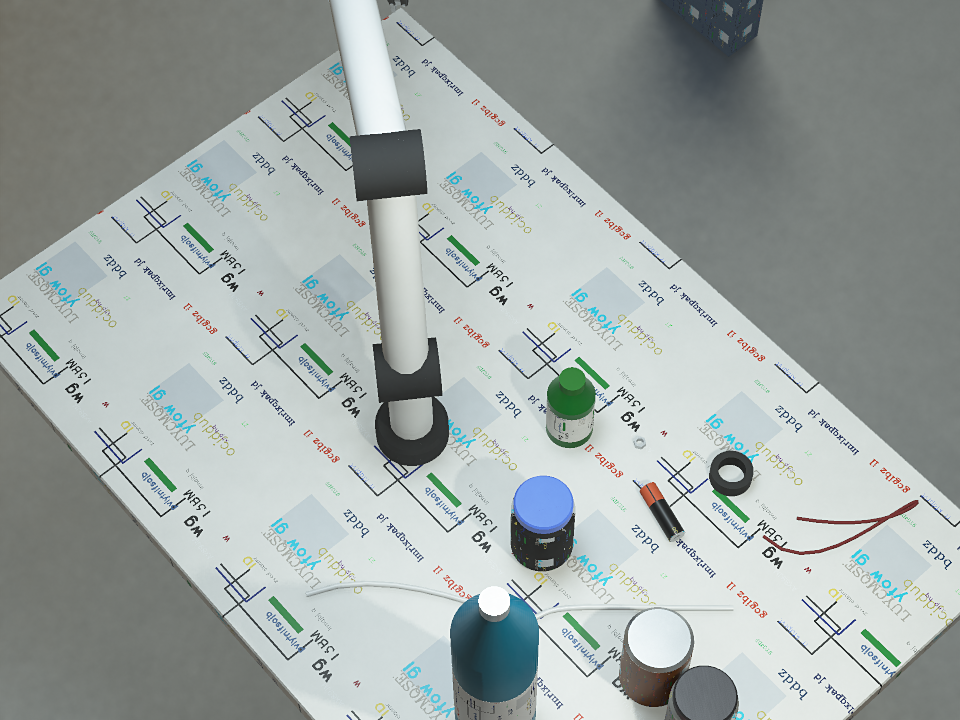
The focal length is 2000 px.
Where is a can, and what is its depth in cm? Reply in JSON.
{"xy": [654, 655], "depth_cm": 209.2}
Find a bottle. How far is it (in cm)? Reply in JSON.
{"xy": [570, 408], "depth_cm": 226.5}
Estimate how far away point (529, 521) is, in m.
2.168
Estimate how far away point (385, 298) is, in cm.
210.1
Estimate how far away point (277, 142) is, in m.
2.563
